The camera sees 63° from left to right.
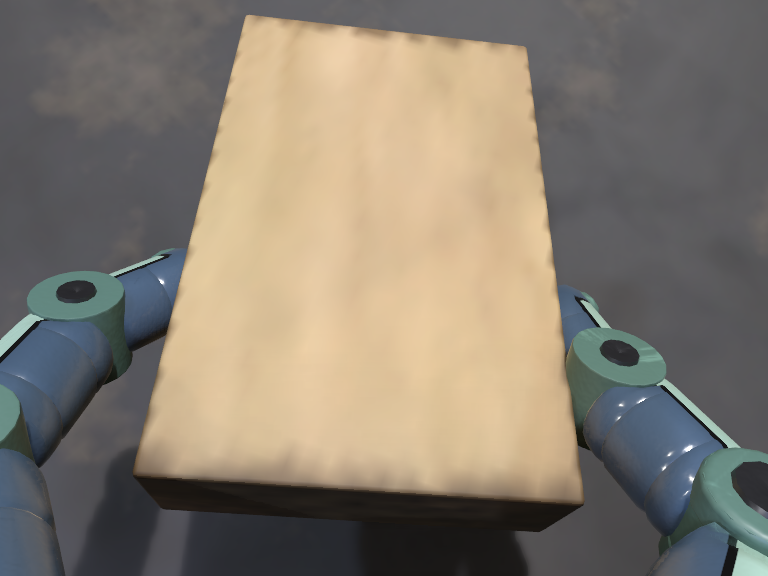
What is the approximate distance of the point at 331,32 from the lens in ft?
0.355

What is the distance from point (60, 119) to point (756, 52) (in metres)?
0.164

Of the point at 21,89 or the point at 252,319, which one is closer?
the point at 252,319

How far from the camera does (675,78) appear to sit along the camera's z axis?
15.1 centimetres

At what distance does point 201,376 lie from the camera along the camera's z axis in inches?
2.88

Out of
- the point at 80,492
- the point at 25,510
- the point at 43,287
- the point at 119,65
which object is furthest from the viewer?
the point at 119,65

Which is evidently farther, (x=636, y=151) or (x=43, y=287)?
(x=636, y=151)

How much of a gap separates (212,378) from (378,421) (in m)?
0.020

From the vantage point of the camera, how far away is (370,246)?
0.085 metres

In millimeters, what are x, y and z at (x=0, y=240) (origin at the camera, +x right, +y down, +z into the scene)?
(-78, -10, 127)

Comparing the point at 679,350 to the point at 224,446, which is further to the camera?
the point at 679,350

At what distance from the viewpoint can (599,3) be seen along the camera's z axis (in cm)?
15.4

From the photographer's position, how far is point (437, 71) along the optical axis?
0.106 m

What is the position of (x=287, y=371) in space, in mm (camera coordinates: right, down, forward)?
(-11, 10, 75)

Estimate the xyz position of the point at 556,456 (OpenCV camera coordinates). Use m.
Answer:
(0.020, 0.019, 0.073)

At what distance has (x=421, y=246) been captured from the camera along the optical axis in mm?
86

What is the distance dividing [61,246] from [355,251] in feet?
0.249

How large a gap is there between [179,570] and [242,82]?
0.288 ft

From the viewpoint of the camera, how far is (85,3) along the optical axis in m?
0.142

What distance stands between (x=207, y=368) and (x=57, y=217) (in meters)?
0.076

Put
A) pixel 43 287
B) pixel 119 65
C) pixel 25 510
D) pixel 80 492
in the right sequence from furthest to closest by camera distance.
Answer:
1. pixel 119 65
2. pixel 80 492
3. pixel 43 287
4. pixel 25 510

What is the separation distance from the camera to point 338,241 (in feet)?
0.280

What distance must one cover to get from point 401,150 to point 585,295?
3.5 centimetres
